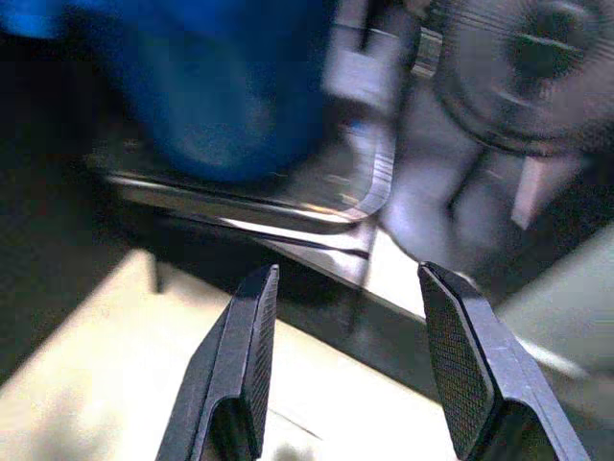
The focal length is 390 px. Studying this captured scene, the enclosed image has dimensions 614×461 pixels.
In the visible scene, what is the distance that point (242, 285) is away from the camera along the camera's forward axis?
0.092 m

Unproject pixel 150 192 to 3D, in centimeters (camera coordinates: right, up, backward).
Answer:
(-19.0, 4.3, -47.1)

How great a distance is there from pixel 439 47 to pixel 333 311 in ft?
1.634

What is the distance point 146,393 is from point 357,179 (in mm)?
530

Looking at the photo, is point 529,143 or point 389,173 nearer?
point 389,173

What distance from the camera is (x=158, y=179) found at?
47.0 cm

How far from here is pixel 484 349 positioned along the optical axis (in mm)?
73

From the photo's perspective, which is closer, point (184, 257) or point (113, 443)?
point (113, 443)

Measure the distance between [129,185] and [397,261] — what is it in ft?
1.736

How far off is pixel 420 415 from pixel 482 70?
56.5cm

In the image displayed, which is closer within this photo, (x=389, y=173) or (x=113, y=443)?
(x=389, y=173)

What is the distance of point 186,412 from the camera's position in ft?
0.216

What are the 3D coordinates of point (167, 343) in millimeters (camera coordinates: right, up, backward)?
(-261, -215, -728)

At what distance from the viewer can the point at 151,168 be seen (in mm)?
477

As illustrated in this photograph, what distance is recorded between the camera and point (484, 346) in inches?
2.90

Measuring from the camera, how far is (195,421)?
0.211 ft

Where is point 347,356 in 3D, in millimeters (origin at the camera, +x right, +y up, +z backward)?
(76, -241, -731)

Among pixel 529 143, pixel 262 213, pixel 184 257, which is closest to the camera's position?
pixel 262 213

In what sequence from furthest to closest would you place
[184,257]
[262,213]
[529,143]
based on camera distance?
[184,257] > [529,143] > [262,213]

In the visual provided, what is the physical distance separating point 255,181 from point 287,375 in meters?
0.405

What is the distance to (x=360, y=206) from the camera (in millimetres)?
455

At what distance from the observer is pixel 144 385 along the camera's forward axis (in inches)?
27.09

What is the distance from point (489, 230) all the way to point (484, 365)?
834 mm
